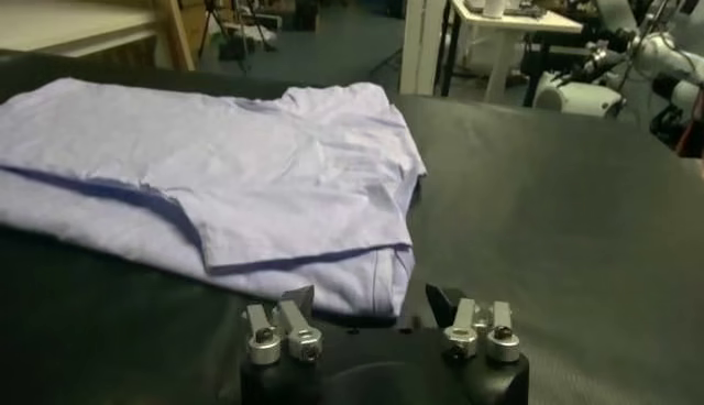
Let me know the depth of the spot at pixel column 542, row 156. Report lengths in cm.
41.9 centimeters.

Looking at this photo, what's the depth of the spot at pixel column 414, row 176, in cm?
35.8 centimeters.

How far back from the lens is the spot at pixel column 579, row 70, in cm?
174.5 centimeters.

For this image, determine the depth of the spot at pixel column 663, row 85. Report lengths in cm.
151.2 centimeters.

